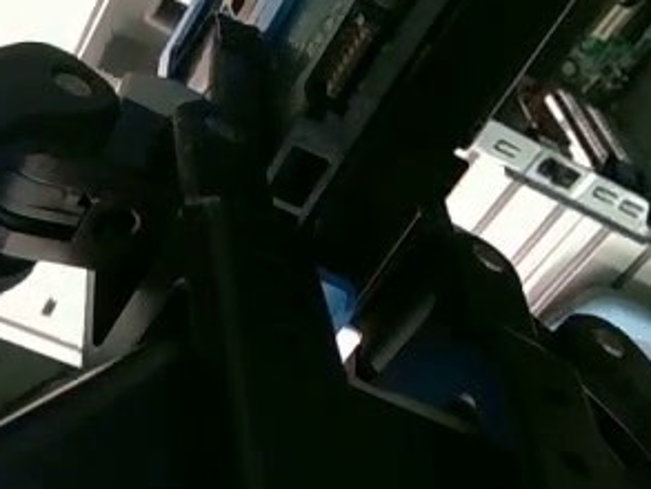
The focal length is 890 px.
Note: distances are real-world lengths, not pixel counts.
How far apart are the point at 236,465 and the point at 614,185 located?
0.358 m

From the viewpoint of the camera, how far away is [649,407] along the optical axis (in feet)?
0.377

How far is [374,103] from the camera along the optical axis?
121 mm

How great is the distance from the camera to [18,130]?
0.313 feet

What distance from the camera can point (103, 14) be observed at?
1.686 ft

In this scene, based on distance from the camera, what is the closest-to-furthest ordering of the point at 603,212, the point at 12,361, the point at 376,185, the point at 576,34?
the point at 376,185
the point at 603,212
the point at 576,34
the point at 12,361

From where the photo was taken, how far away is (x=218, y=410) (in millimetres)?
76

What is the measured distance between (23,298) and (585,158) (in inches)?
16.45

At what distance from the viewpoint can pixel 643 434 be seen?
113 mm

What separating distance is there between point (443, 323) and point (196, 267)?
3.9 centimetres

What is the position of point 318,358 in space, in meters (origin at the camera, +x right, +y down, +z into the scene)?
(-0.001, 0.011, 0.084)

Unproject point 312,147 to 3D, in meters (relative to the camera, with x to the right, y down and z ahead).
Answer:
(-0.002, -0.014, 0.125)

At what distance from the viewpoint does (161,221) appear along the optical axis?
0.366ft

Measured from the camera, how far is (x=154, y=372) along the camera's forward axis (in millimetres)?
81

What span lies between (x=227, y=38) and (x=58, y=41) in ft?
1.365

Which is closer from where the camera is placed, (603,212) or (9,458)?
(9,458)

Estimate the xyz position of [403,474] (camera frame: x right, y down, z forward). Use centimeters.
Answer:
(0.7, 2.1, 8.3)

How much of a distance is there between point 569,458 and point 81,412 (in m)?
0.047

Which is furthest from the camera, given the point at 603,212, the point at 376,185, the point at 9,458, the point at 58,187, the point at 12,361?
the point at 12,361

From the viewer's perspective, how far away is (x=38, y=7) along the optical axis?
20.21 inches

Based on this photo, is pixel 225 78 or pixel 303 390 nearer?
pixel 303 390

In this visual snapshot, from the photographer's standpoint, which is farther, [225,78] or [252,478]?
[225,78]

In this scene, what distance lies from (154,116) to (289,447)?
5.7cm
